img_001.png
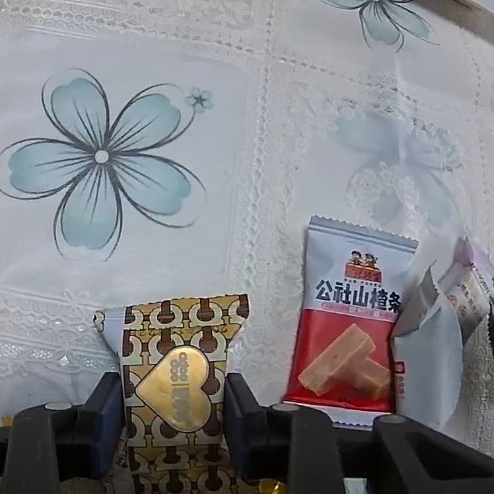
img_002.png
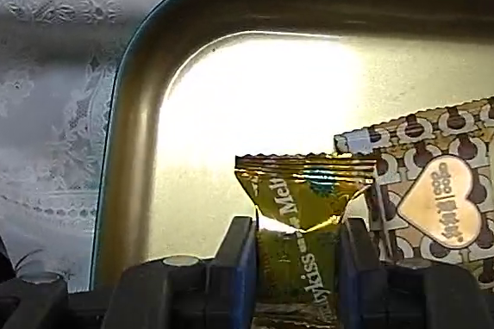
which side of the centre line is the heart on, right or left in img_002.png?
right
